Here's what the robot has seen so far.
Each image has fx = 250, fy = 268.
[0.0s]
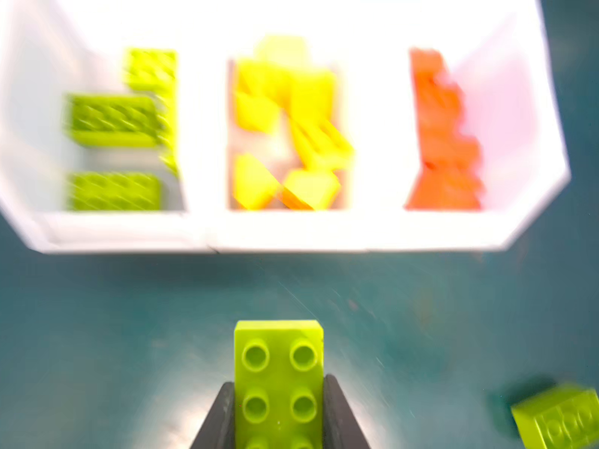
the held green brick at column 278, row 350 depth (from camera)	8 centimetres
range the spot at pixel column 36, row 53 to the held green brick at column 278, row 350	24 centimetres
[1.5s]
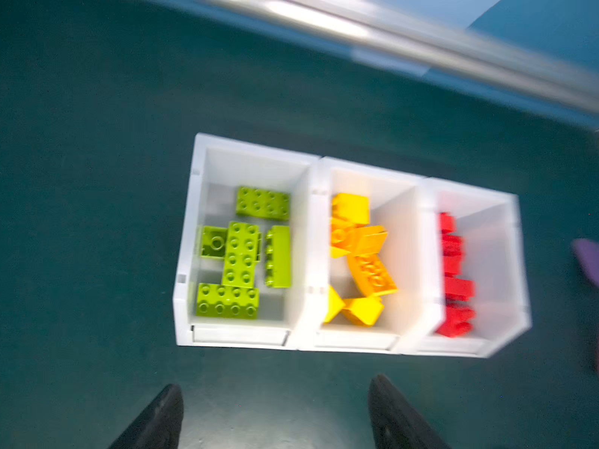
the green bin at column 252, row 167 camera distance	26 centimetres
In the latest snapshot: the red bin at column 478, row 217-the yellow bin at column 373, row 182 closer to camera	the yellow bin
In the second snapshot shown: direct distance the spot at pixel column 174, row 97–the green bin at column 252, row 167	14 centimetres
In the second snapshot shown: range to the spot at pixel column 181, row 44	32 centimetres
